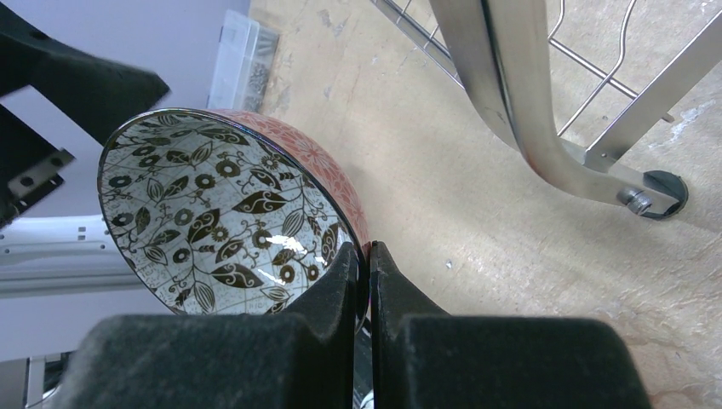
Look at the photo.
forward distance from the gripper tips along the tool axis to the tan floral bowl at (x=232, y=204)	4 cm
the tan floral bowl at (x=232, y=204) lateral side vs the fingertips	left
